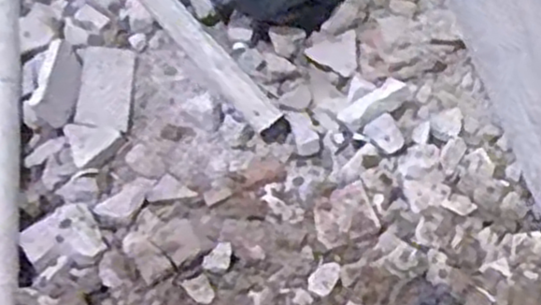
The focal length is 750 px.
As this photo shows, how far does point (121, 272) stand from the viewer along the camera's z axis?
2.727 feet

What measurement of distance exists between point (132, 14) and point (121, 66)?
0.272 feet

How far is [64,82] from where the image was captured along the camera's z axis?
3.101ft

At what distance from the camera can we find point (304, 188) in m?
0.862

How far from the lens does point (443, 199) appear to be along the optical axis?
2.642 ft

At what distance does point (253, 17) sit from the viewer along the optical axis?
0.948m

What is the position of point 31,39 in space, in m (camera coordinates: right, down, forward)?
(-0.296, -0.144, 1.004)

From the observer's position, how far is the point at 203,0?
3.199 feet

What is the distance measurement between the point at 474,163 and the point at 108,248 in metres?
0.411

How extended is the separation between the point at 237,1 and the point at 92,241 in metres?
0.330

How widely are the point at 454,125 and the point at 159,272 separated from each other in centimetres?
36.8

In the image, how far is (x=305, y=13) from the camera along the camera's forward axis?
3.126 ft

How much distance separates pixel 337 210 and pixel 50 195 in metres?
0.318

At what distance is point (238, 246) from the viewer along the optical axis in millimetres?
824

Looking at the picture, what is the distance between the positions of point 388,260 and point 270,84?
0.277 m

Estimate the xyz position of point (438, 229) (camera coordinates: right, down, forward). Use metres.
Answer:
(0.179, 0.083, 0.787)

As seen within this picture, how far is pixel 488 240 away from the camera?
76.2cm

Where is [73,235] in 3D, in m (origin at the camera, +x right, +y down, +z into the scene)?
(-0.205, 0.086, 0.856)
